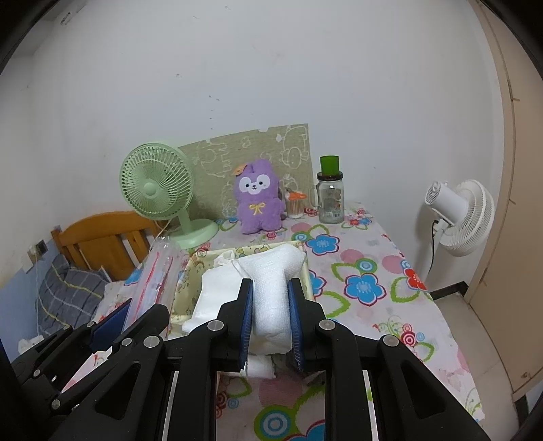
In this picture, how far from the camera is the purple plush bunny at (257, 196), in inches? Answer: Approximately 23.1 in.
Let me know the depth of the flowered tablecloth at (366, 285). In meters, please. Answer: Approximately 0.362 m.
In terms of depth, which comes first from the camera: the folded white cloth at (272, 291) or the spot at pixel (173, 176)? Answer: The folded white cloth at (272, 291).
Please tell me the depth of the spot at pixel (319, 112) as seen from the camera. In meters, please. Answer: Approximately 0.568 m.
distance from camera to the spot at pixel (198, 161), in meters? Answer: Approximately 0.656 m.
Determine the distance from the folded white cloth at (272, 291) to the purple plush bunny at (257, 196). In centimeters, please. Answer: Approximately 49.2 cm.
